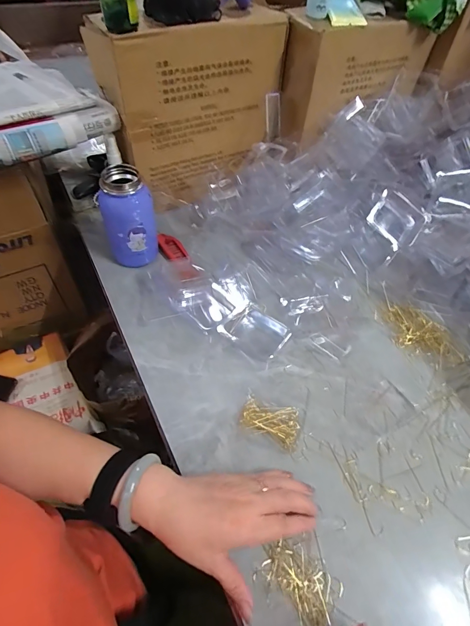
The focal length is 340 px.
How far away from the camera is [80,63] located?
1147mm

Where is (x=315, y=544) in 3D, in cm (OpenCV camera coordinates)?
(7.9, 22.9, 34.1)

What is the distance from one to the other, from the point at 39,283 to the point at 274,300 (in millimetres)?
507

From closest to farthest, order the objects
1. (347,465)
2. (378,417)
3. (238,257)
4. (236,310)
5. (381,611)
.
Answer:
1. (381,611)
2. (347,465)
3. (378,417)
4. (236,310)
5. (238,257)

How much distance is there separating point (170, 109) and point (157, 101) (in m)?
0.027

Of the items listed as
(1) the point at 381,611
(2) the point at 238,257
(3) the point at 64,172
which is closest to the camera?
(1) the point at 381,611

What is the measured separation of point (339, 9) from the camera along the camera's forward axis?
545mm

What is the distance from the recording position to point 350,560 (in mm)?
338

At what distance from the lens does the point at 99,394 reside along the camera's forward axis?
0.789m

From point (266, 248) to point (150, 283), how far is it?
19.4 cm

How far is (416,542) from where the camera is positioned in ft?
1.153

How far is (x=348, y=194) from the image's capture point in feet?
1.849

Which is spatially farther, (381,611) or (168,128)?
(168,128)

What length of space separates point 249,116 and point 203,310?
0.379 metres

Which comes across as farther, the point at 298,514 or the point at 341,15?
the point at 341,15

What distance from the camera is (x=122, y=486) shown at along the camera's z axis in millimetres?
320

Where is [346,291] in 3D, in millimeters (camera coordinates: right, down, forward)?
(178, -35, 551)

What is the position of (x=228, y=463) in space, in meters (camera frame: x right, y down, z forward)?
(-0.008, 0.170, 0.389)

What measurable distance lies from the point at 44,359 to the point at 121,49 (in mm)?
603

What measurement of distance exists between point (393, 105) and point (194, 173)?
39.8cm

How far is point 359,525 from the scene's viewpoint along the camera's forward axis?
358 mm

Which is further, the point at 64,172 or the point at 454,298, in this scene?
the point at 64,172

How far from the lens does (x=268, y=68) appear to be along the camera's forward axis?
57.1 cm
